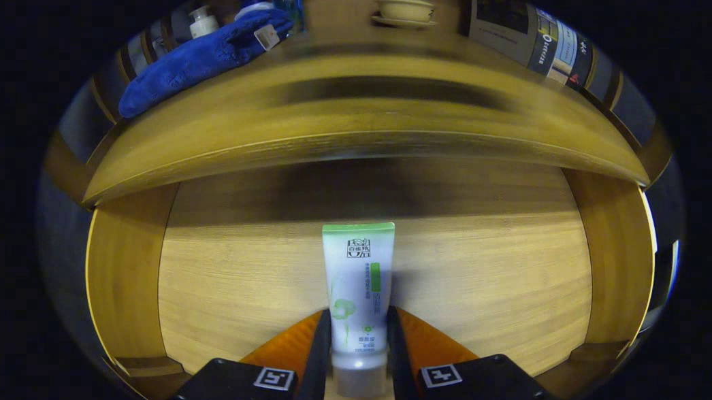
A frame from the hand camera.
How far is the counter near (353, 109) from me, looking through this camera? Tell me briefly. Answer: The distance from the camera to the counter near (353, 109) is 7.8 cm.
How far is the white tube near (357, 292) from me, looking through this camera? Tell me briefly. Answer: The distance from the camera to the white tube near (357, 292) is 11.6 cm.
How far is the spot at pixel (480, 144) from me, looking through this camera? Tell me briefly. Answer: The distance from the camera to the spot at pixel (480, 144) is 7.1 cm.
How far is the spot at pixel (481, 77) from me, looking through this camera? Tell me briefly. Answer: The distance from the camera to the spot at pixel (481, 77) is 9.5 cm.
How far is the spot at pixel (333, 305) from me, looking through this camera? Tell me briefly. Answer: The distance from the camera to the spot at pixel (333, 305) is 11.8 cm.
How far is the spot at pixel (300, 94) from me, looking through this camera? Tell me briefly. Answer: The distance from the camera to the spot at pixel (300, 94) is 8.7 cm.
